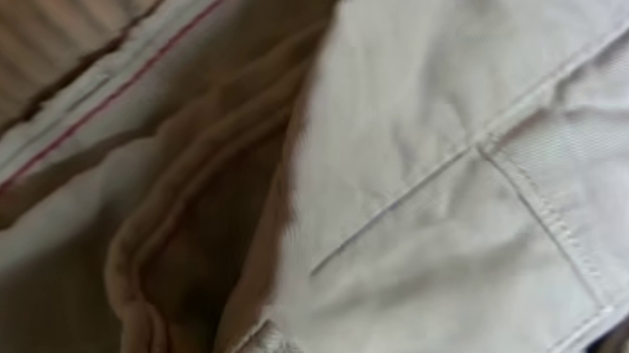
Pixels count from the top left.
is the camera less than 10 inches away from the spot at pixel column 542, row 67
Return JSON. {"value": true}
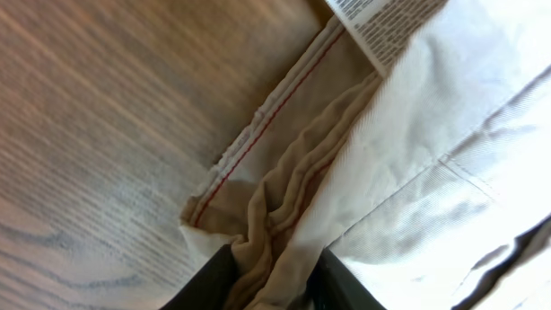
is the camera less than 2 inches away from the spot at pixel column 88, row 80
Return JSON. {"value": false}
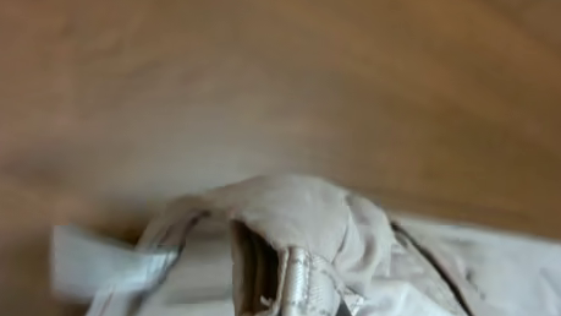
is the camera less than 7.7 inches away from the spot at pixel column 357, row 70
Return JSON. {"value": false}
